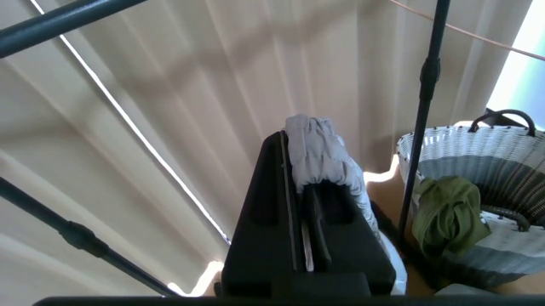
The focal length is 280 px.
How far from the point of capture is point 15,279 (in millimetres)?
794

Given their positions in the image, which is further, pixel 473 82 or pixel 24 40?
pixel 473 82

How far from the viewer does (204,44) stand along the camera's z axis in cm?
59.1

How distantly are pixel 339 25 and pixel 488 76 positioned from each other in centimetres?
87.7

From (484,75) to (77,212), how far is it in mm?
1518

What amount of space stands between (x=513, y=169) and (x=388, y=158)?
0.434 m

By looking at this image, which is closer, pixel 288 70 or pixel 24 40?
pixel 24 40

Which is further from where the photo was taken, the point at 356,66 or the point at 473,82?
the point at 473,82

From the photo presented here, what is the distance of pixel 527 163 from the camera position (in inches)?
31.89

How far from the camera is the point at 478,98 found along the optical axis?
48.29 inches

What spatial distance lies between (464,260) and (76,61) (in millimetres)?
1073

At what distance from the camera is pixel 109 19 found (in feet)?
1.632

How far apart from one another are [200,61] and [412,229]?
2.244ft

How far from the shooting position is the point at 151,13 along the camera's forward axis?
511 mm

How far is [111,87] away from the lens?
1.730ft

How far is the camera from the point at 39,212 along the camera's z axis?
1.287 ft

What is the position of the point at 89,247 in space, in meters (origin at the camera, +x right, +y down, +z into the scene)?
(-0.296, 0.160, 0.460)

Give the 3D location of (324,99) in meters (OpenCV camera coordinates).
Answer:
(0.174, -0.160, 0.847)

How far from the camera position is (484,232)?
62.2cm

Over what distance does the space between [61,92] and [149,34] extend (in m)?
0.202

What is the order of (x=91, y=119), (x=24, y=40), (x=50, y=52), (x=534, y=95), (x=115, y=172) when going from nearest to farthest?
(x=24, y=40), (x=50, y=52), (x=91, y=119), (x=115, y=172), (x=534, y=95)

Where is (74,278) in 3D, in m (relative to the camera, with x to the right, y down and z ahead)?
(-0.623, 0.409, 0.891)

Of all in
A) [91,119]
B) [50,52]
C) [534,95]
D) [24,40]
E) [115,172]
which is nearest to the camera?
[24,40]
